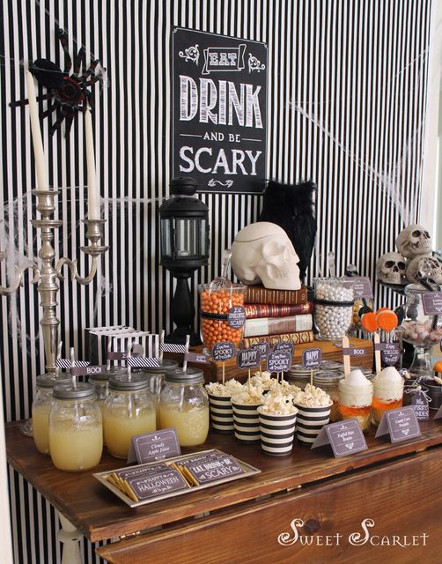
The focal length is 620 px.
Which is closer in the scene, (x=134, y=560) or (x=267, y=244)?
(x=134, y=560)

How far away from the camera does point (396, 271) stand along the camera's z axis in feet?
8.57

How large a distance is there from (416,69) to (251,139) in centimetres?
102

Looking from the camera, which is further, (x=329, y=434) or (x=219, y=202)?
(x=219, y=202)

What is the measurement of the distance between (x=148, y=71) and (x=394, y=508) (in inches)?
60.5

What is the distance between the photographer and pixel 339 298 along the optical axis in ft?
6.93

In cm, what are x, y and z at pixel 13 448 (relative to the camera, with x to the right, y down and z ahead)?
(-53, 42, 159)

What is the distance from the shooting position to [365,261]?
2.81 m

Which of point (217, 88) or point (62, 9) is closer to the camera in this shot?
point (62, 9)

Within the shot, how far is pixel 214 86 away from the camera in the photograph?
223 cm

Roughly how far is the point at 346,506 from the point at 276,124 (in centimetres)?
147

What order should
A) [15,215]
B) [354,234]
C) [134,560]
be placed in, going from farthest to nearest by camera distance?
[354,234], [15,215], [134,560]

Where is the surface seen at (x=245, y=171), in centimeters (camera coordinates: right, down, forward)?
(9, -42, 235)

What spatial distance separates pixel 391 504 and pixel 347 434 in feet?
0.79

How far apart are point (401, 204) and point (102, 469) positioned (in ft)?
6.57

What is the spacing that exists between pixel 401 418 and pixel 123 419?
2.38ft

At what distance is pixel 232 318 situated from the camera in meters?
1.83

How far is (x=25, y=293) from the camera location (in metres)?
1.90

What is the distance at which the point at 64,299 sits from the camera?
6.54 feet

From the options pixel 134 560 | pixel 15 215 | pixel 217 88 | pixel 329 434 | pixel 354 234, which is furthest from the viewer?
pixel 354 234

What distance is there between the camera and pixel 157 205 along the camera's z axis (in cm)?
215

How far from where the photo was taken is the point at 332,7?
100 inches

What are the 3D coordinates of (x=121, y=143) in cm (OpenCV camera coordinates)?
(-33, -46, 206)
